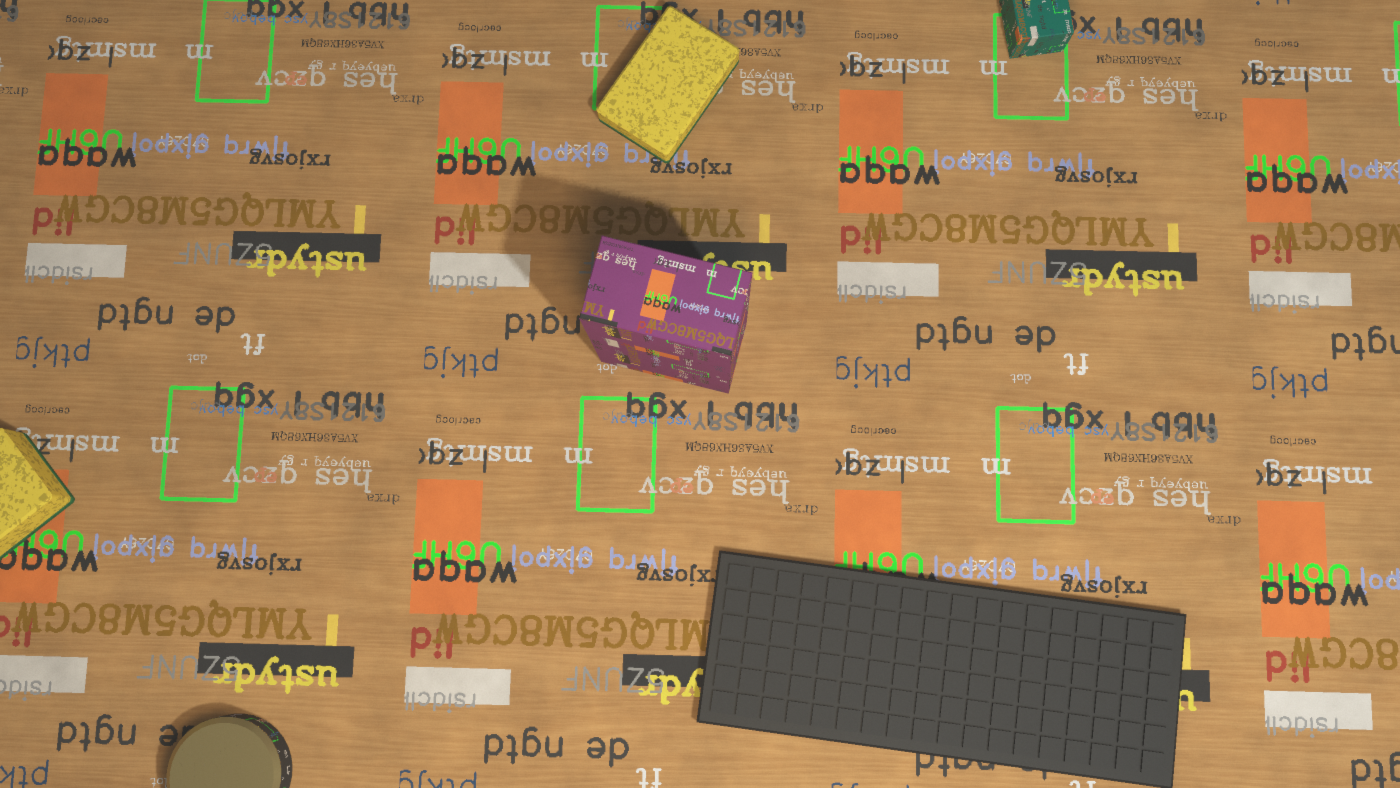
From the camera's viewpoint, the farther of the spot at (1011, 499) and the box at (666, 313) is the spot at (1011, 499).
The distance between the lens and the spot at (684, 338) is 0.86 m.
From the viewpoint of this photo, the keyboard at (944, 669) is 0.98 m away.
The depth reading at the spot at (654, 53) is 1.05 m.
